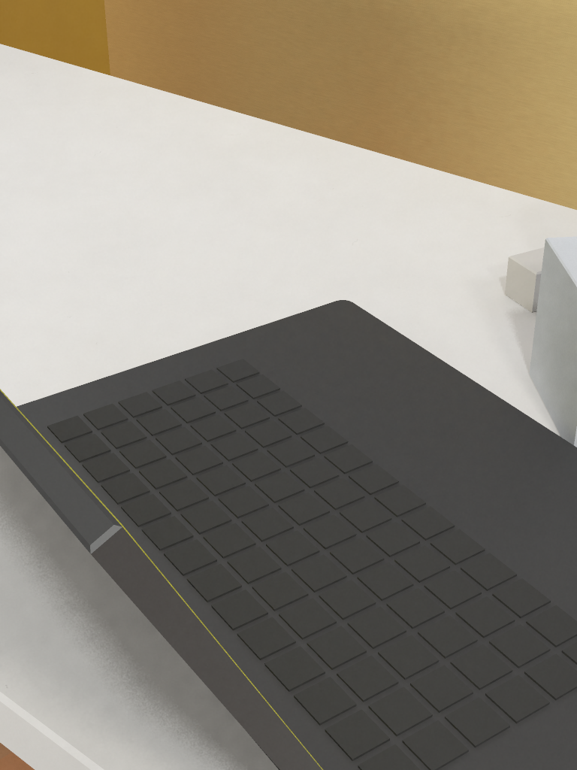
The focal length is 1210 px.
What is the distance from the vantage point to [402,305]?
70.7 cm

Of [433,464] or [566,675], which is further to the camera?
[433,464]

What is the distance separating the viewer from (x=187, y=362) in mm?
629

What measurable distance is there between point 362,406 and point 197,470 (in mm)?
95

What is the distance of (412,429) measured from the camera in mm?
575

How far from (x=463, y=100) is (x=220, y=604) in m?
0.892

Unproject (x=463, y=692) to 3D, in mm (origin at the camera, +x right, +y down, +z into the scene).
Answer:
(63, 110, 431)

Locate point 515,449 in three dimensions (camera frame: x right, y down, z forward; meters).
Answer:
(0.105, 0.030, 0.561)

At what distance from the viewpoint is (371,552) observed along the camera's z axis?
49.7 centimetres

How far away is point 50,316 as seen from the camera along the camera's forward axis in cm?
69.7

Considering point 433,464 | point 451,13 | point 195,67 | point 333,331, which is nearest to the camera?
point 433,464

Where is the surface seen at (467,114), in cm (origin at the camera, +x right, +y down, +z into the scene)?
(18.6, -28.1, 125.4)

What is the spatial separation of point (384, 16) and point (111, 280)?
0.659m

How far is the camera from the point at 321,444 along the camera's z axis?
563 mm

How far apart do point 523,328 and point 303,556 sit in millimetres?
249

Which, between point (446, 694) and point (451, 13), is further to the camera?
point (451, 13)

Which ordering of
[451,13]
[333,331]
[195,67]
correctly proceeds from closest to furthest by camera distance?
[333,331]
[451,13]
[195,67]

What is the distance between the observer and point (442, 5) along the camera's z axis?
1.219 meters

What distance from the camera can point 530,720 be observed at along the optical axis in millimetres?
421

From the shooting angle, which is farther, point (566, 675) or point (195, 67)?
point (195, 67)

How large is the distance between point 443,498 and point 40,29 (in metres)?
2.263

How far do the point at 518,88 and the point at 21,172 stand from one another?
549mm

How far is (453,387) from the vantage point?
23.90 inches
